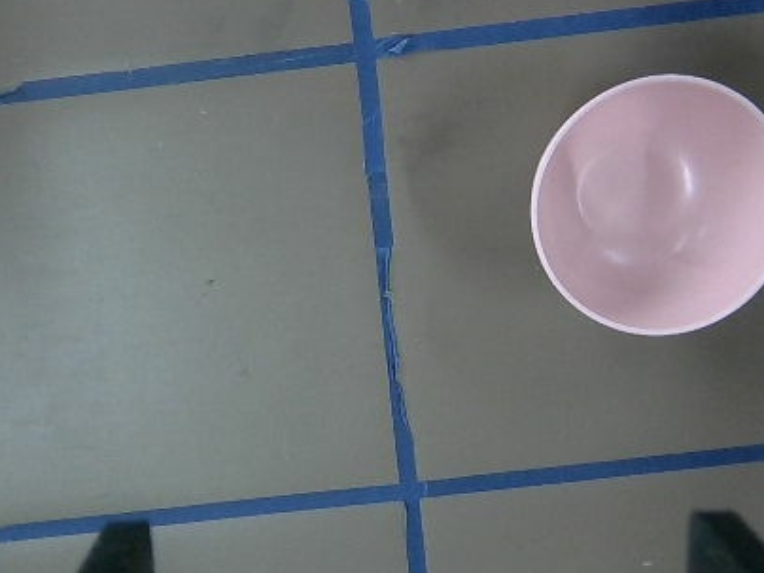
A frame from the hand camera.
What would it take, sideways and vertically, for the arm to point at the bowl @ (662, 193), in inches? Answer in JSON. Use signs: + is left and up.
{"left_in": -5.7, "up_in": 1.6}
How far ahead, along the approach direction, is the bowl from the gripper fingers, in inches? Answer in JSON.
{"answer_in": 11.5}
